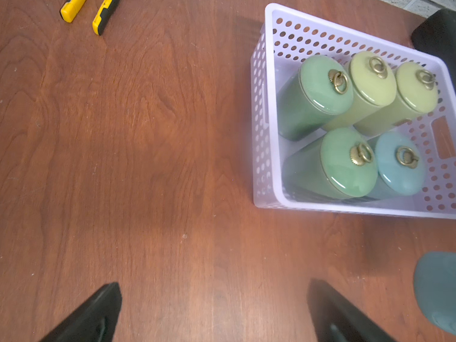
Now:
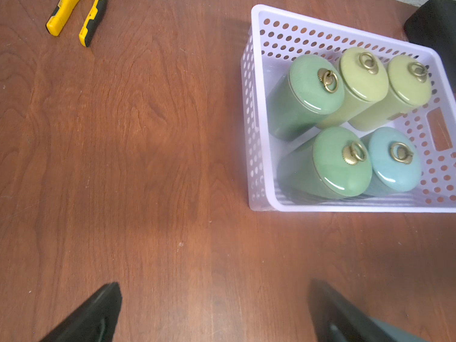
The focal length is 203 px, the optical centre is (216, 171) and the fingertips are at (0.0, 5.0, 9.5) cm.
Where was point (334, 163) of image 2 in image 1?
[341, 164]
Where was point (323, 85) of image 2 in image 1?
[333, 86]
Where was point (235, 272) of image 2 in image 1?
[237, 267]
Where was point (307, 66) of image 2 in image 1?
[317, 67]
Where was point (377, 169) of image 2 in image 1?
[382, 172]
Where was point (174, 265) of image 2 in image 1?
[177, 256]
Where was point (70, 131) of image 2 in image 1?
[79, 117]
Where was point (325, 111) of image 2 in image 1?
[334, 112]
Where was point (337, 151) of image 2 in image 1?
[344, 151]
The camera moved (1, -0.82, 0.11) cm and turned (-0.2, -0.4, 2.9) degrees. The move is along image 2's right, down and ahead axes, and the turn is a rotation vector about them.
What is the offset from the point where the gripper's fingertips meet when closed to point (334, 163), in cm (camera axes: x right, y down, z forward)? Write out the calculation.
Same point in image 1: (341, 164)
Lens distortion: small
With the camera's turn undone = (341, 164) rotated by (0.2, 0.4, -2.9) degrees = (342, 157)
Disparity in x = 342 - 334 = 8 px, too small to triangulate
Estimated depth: about 22.3 cm
Right of the camera = (x - centre x) * depth / focal length = (334 - 216) * 22.3 / 203 = 13.0 cm
Down from the camera = (y - centre y) * depth / focal length = (163 - 171) * 22.3 / 203 = -0.9 cm
Offset = (right, down, depth) - fingertips = (13.0, -0.9, 22.3) - (0.0, 5.0, 9.5) = (13.0, -5.9, 12.8) cm
Between the fingers? no
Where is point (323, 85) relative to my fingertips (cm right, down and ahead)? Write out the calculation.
Same point in image 1: (333, 86)
Lens distortion: small
With the camera's turn undone = (333, 86) rotated by (0.2, 0.4, -2.9) degrees = (331, 79)
Disparity in x = 331 - 323 = 8 px, too small to triangulate
Estimated depth: about 24.4 cm
Right of the camera: about 12.8 cm
Down from the camera: about -9.7 cm
Offset = (right, down, depth) - fingertips = (12.8, -9.7, 24.4) - (0.0, 5.0, 9.5) = (12.8, -14.7, 14.9) cm
Between the fingers? no
